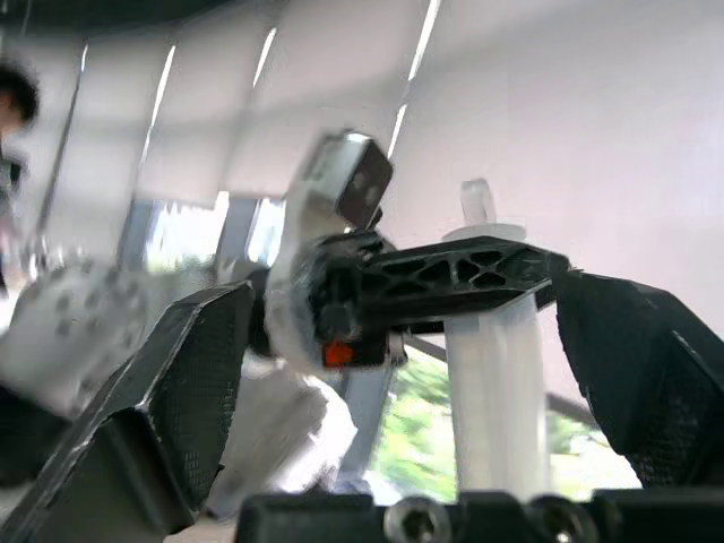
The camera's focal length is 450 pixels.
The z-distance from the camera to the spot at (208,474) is 3 inches.
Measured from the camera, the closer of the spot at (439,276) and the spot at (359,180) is the spot at (439,276).
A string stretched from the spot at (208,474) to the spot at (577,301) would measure 3 inches.
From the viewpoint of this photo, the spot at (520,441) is 6 inches away.
